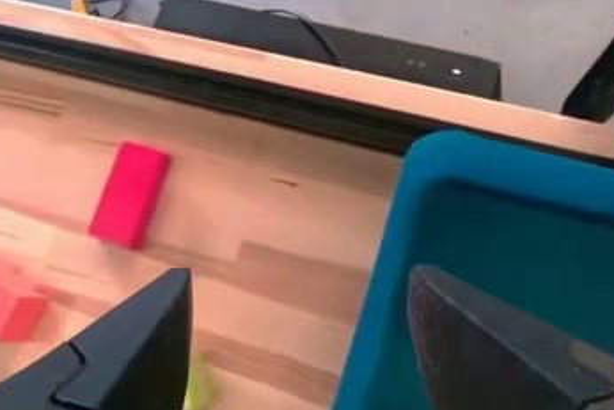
**Question:** In the camera image, which side of the red block at column 125, row 210, right or left, is the one farther from the gripper?
1. left 2. right
**Answer:** 1.

**Question:** Would cropping away the right half of this picture keep the red block at column 125, row 210 in view?
1. yes 2. no
**Answer:** 1.

